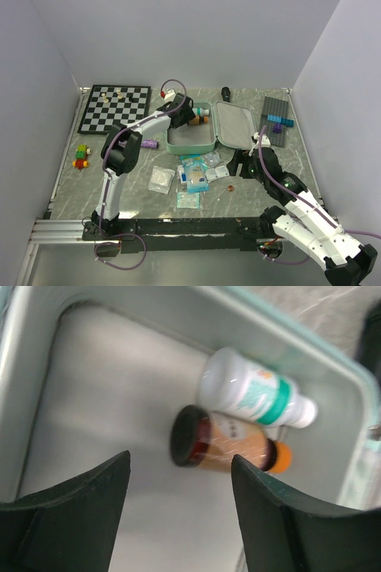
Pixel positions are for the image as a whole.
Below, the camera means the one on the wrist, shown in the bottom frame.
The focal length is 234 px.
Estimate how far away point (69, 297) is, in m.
0.133
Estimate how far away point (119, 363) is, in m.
0.163
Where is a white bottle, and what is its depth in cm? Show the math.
Position in the image: (250, 393)
Endpoints: (251, 421), (266, 368)
Size in the image = √((266 − 251)² + (421 − 368)²) = 55 px
Real size ≈ 3.9 cm
Distance from the camera = focal length × real size ÷ size in the image = 234 × 3.9 ÷ 55 = 16.6 cm
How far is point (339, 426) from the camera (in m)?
0.181
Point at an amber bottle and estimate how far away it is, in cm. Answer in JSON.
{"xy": [229, 448], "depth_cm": 15.9}
